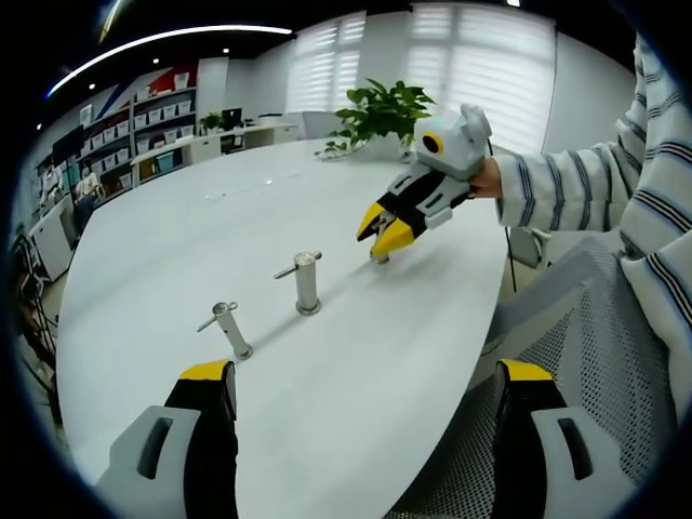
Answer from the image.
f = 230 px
[request] How far is the thin cotter pin at (x=217, y=317) from me, looking through this camera? If something is missing from the image, reply "missing".
[reply] 14.0 centimeters.
[request] Locate any white worktop with one point. If something is missing from the image, reply "missing".
[reply] (x=185, y=216)
[request] Does this frame include the end pin? Reply YES or NO.
[reply] YES.
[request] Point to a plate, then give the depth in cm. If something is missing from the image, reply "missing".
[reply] missing
